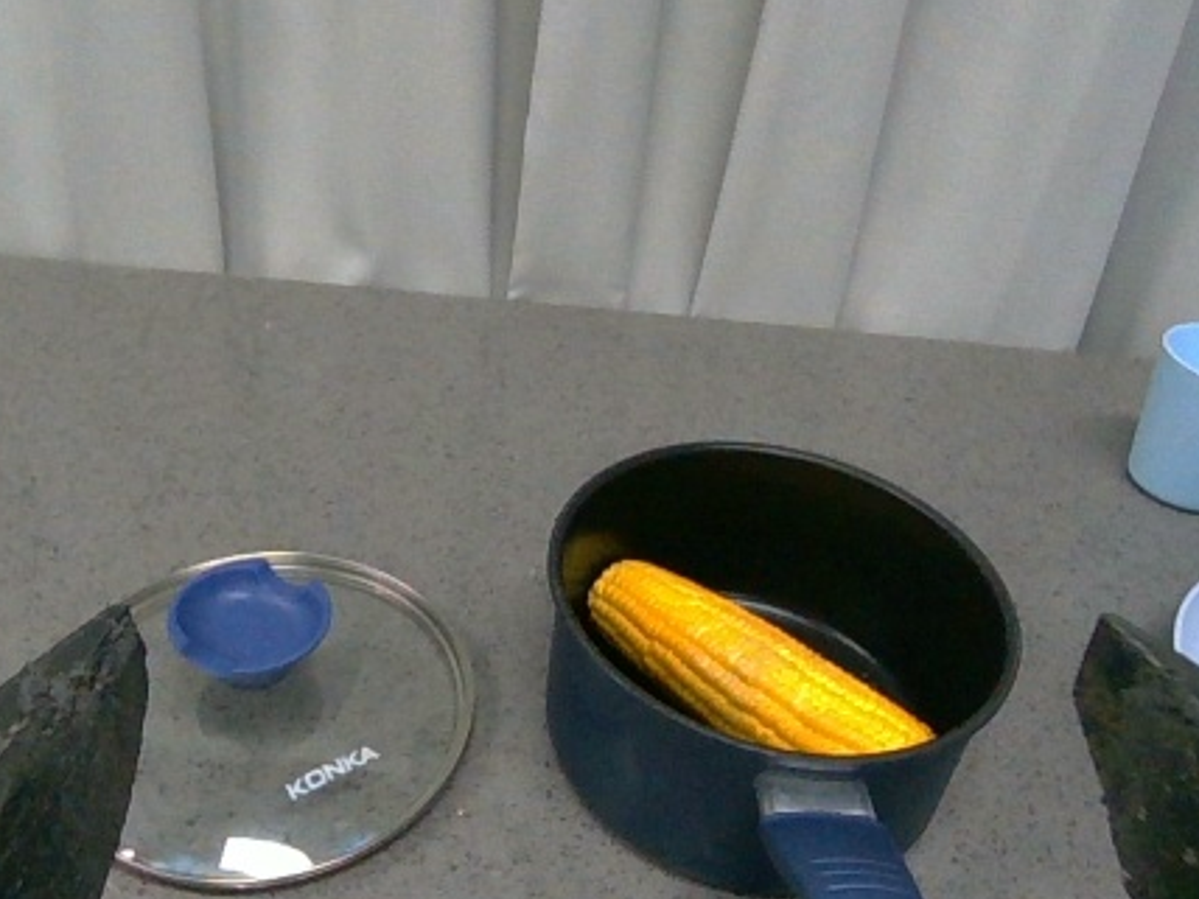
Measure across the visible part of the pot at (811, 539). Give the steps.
Actual size ≈ 13.6 cm
Edge pixels: (557, 750), (948, 781)
Apparent size = √((948 - 557)² + (781 - 750)²) = 392 px
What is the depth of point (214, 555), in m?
0.53
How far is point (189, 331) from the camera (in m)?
0.70
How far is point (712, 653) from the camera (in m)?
0.40
